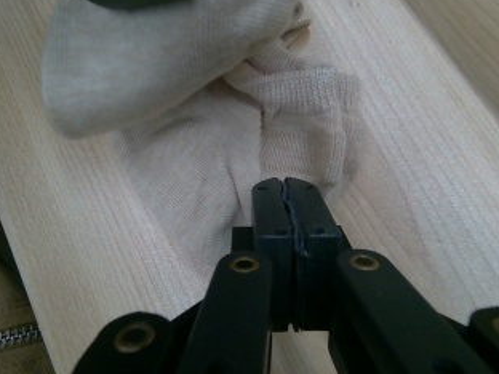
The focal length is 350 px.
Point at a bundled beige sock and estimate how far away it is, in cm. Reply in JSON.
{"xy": [231, 114], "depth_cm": 10.9}
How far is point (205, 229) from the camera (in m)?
0.114
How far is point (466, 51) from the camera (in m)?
0.121
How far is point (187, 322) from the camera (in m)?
0.059
